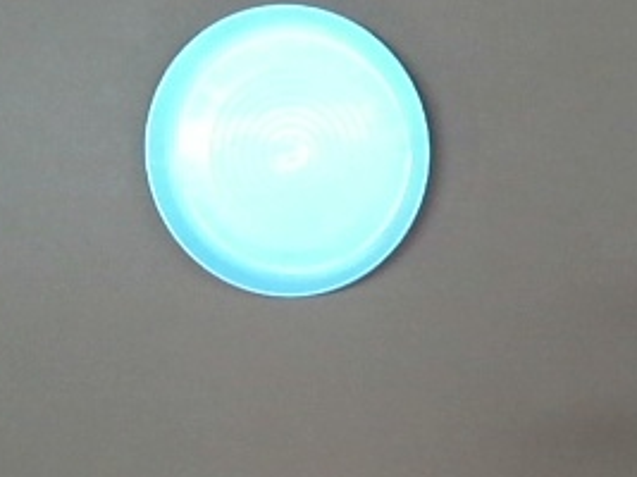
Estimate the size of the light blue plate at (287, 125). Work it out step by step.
Actual size: about 18.4 cm
Edges: (287, 5), (287, 294)
Size in the image = 294 - 5 = 289 px
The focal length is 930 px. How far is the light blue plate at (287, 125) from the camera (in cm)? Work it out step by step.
Depth = focal length * actual size / size in the image = 930 * 18.4 / 289 = 59.2 cm
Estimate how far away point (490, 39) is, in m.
0.596
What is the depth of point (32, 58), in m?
0.609
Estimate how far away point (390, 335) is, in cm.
63.4
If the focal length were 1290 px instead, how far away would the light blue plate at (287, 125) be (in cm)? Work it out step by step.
Depth = focal length * actual size / size in the image = 1290 * 18.4 / 289 = 82.1 cm
